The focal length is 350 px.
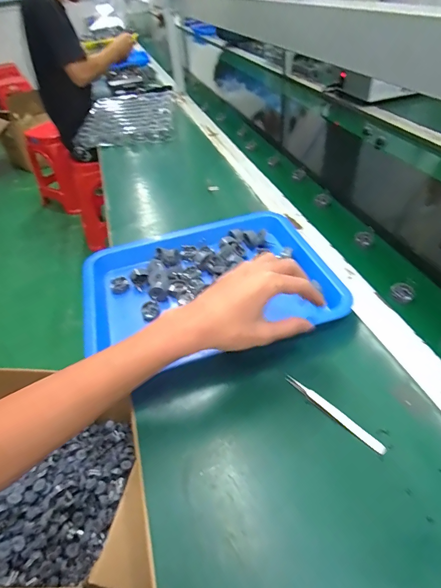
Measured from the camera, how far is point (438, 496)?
30.0cm

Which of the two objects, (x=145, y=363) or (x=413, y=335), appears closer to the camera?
(x=145, y=363)

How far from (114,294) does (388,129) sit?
3.085 feet

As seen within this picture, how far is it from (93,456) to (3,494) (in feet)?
0.651

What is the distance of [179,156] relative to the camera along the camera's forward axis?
1.094 meters

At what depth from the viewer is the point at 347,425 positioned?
1.160ft

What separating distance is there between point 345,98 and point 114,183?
2.603ft

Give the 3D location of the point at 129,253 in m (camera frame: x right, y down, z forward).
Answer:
(-0.147, -0.065, 0.571)

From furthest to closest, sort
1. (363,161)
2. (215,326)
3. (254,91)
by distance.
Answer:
(254,91)
(363,161)
(215,326)

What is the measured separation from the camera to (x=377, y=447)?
1.099ft

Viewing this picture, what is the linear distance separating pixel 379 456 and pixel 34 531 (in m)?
0.788

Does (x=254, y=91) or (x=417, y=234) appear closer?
(x=417, y=234)

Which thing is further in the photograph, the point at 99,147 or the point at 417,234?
the point at 417,234

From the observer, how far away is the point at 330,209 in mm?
669

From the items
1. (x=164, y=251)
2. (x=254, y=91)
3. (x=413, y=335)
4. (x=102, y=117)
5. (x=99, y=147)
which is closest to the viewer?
(x=413, y=335)

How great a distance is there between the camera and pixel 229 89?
94.42 inches

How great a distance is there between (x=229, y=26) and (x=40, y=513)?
1.606 m

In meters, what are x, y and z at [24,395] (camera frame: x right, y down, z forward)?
(-0.180, 0.093, 0.326)

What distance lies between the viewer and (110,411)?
1.023 m

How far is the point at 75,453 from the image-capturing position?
0.899 metres

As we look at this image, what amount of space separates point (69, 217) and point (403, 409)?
2.367m

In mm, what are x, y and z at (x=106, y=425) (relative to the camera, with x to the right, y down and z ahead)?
(-326, 376, 1016)

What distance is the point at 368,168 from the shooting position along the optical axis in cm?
176.9
